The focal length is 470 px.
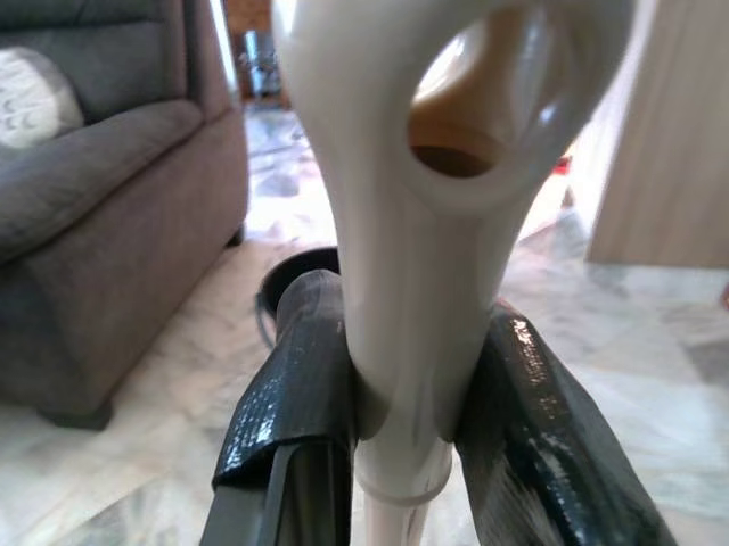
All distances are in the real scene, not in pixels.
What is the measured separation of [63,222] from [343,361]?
0.92 meters

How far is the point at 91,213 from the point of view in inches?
33.33

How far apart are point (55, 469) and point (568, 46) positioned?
3.738 ft

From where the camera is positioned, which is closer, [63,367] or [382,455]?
[382,455]

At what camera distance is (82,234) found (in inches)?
32.95

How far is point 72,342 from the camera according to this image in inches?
33.09

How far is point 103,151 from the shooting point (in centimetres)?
88.5

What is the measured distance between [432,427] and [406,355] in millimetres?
21

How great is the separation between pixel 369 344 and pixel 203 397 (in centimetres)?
107.0

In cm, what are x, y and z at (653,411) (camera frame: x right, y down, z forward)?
(58.7, 28.8, 93.6)

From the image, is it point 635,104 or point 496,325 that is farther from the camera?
point 635,104

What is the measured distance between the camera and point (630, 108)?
1.12 meters

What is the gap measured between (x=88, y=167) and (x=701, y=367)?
1.34 metres

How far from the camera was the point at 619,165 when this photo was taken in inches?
47.41

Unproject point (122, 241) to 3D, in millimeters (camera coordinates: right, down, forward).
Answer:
(-478, -57, 902)

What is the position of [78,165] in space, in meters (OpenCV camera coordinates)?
(-0.532, -0.194, 0.848)

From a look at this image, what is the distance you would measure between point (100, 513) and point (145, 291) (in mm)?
425

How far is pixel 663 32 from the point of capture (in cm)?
100.6

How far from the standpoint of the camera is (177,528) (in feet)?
2.63

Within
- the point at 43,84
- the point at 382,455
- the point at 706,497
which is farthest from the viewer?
the point at 43,84

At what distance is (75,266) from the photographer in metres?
0.83

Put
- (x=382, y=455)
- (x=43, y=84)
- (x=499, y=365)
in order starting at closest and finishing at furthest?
(x=499, y=365) → (x=382, y=455) → (x=43, y=84)
